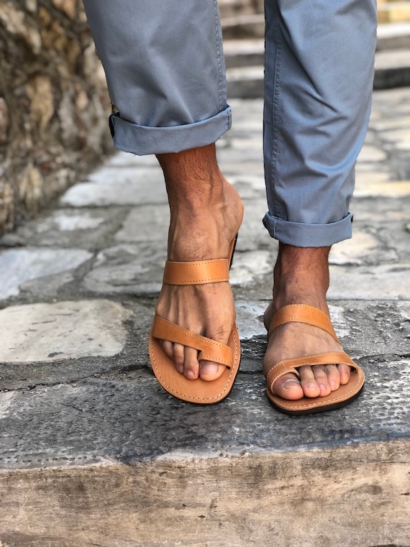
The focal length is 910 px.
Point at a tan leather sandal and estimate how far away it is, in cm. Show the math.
Position in the image: (195, 340)
Edge pixels: (193, 402), (198, 261)
Size in the image = sqrt((198 - 193)^2 + (402 - 261)^2) = 141 px
Physical size: about 17.7 cm
Distance from the camera = focal length * physical size / size in the image = 910 * 17.7 / 141 = 114.2 cm
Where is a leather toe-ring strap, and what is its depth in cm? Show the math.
Position in the image: (193, 341)
Edge pixels: (152, 324), (232, 359)
Size in the image = sqrt((232 - 152)^2 + (359 - 324)^2) = 87 px
Physical size: about 10.9 cm
Distance from the camera = focal length * physical size / size in the image = 910 * 10.9 / 87 = 114.0 cm
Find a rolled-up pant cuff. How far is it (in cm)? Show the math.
Position in the image: (168, 134)
Edge pixels: (114, 139), (229, 128)
Size in the image = sqrt((229 - 114)^2 + (139 - 128)^2) = 116 px
Physical size: about 14.0 cm
Distance from the camera = focal length * physical size / size in the image = 910 * 14.0 / 116 = 109.8 cm
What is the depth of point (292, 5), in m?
1.088
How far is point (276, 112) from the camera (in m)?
1.155
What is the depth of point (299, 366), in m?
1.116
